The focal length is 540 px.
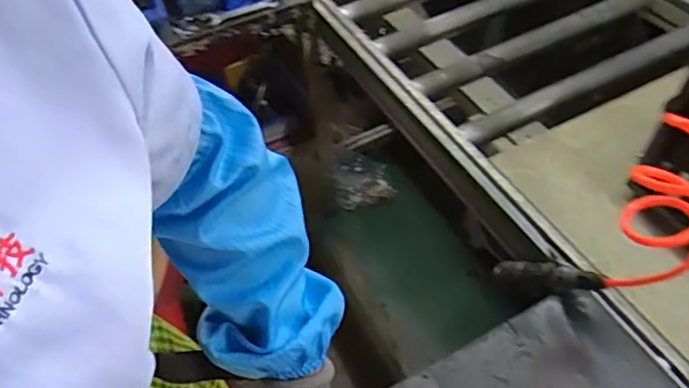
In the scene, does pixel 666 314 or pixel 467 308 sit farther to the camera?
pixel 467 308

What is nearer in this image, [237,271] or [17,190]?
[17,190]

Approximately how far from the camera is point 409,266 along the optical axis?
64.68 inches

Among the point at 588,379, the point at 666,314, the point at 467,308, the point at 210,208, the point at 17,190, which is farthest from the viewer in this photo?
the point at 467,308

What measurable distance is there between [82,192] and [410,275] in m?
1.482

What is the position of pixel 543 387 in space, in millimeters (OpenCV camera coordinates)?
(226, 220, 609)

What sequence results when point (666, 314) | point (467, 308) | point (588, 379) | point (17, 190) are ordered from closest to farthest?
point (17, 190), point (588, 379), point (666, 314), point (467, 308)

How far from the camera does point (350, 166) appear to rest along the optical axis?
5.488 feet

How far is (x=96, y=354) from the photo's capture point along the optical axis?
191 millimetres

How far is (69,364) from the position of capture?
0.603 feet

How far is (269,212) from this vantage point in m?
0.399

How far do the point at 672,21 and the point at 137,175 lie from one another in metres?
1.186

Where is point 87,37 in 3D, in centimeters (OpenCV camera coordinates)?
(-9.2, -5.6, 19.2)

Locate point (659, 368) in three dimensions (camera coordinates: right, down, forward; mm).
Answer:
(364, 201, 621)

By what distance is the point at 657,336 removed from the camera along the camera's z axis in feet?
2.098

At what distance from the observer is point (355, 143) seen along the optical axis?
1.815 metres

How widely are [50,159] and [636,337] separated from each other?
669 millimetres

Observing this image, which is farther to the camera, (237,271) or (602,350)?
(602,350)

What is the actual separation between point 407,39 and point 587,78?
1.199ft

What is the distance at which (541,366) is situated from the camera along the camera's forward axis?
624 mm

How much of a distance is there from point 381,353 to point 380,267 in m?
0.278

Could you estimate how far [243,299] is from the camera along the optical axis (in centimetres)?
39.8

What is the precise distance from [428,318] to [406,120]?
2.462ft
